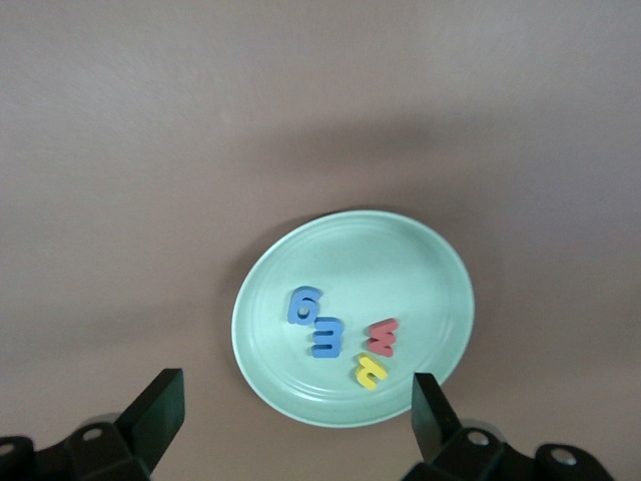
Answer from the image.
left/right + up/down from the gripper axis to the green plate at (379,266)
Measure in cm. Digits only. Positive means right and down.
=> [5.6, -3.0]
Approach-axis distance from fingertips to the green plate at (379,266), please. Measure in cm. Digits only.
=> 16.5
